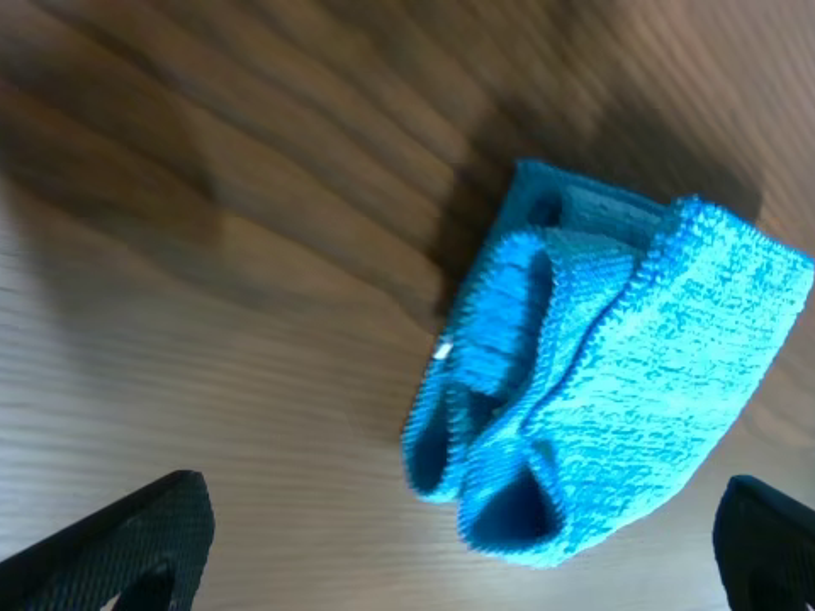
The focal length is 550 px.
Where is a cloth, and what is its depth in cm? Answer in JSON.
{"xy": [629, 306], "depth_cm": 14.6}
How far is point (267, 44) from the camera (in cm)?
11.6
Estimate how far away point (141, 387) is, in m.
0.130
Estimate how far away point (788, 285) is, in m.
0.187
